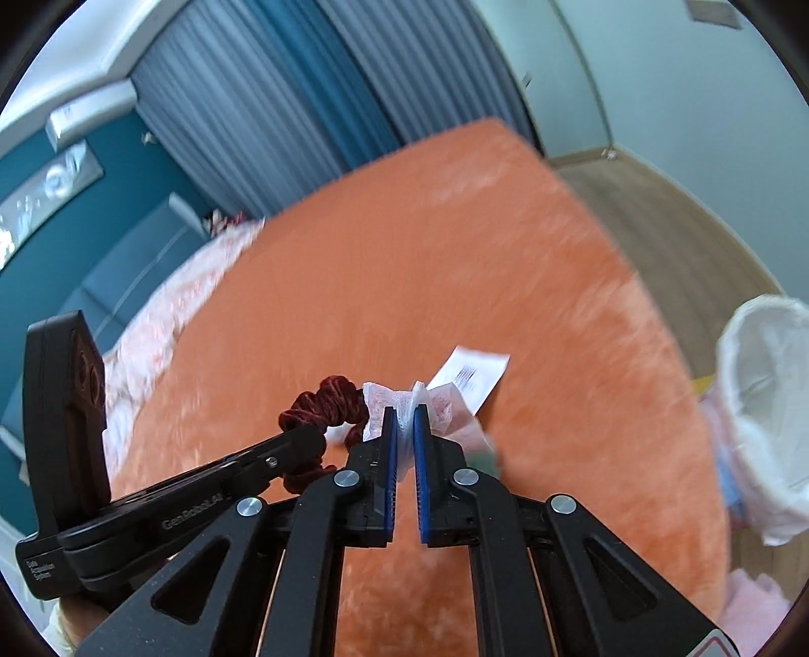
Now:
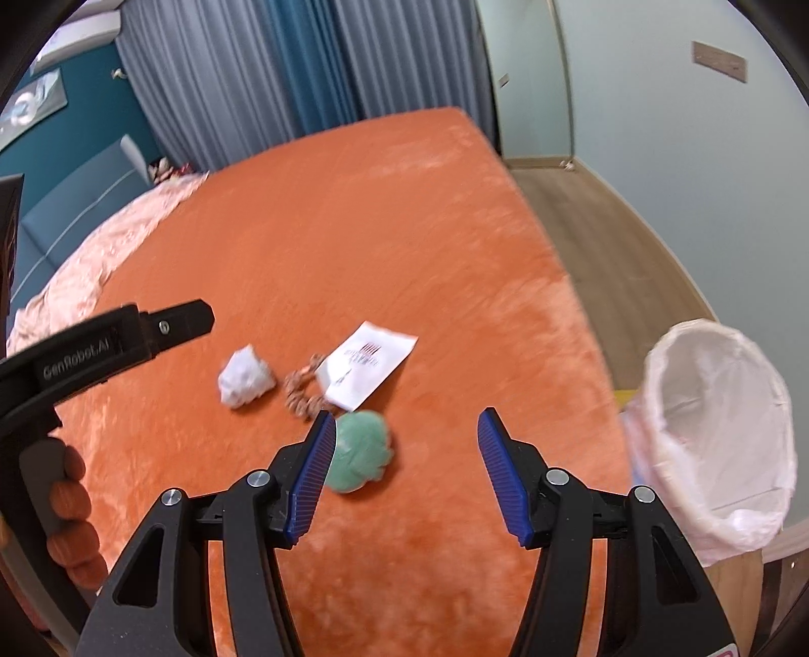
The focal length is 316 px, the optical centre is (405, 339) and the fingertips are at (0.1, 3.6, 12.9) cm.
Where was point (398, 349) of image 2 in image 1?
[493, 369]
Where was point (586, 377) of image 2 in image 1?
[667, 372]
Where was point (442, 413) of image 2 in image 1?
[541, 425]
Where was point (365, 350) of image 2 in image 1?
[463, 374]
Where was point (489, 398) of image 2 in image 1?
[582, 405]
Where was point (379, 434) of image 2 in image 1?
[488, 453]
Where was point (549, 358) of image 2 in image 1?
[632, 359]
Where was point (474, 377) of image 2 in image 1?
[565, 387]
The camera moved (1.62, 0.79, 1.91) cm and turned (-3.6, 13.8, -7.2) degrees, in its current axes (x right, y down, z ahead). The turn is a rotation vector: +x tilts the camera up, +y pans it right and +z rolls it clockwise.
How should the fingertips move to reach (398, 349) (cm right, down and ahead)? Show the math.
Match in image 1: (493, 369)
Lens distortion: too large to triangulate
Depth: about 32.0 cm
Right of the camera = (x - centre x) * depth / focal length = (398 - 405) * 32.0 / 316 = -0.7 cm
Down from the camera = (y - centre y) * depth / focal length = (349 - 339) * 32.0 / 316 = 1.0 cm
From the fingertips = (right, down, depth) - fingertips = (-0.7, 1.0, 32.0) - (0.1, 3.6, 12.9) = (-0.8, -2.6, 19.1) cm
Is that point where the fingertips would close? no
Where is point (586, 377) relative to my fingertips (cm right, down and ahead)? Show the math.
Match in image 1: (667, 372)
Lens distortion: too large to triangulate
Depth: about 26.1 cm
Right of the camera: about 17.2 cm
Down from the camera: about 3.5 cm
From the fingertips = (right, down, depth) - fingertips = (17.2, 3.5, 26.1) - (0.1, 3.6, 12.9) = (17.1, -0.1, 13.2) cm
Is that point where the fingertips would close? no
